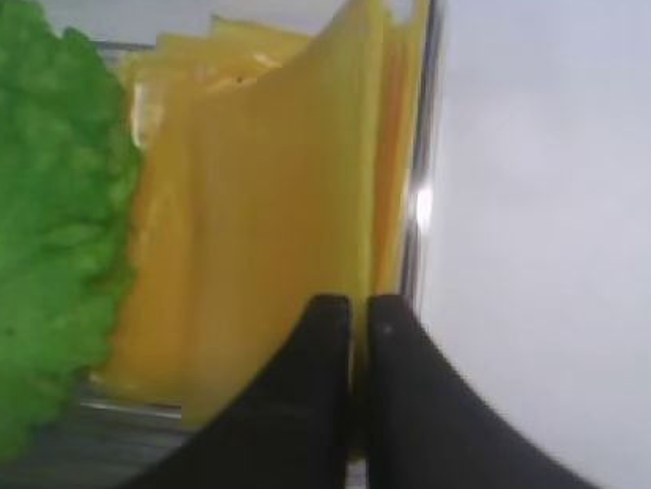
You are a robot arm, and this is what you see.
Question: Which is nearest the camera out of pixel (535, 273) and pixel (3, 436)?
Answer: pixel (3, 436)

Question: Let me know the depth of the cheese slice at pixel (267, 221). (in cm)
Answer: 17.9 cm

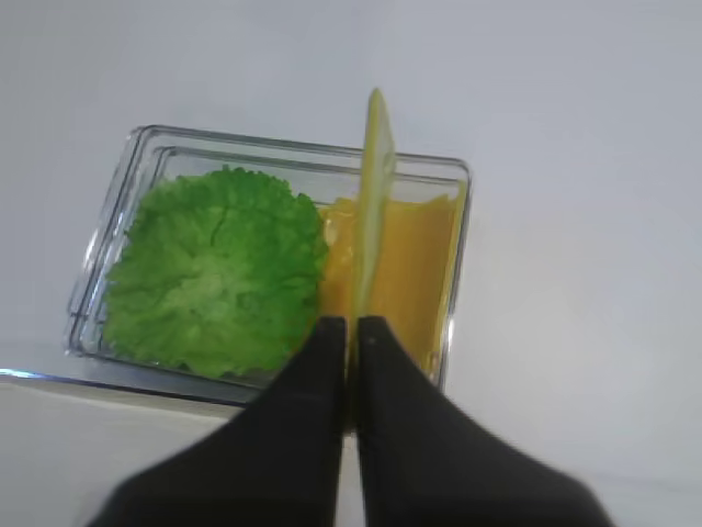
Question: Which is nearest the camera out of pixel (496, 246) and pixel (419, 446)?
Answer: pixel (419, 446)

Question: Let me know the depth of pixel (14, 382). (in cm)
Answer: 34.3 cm

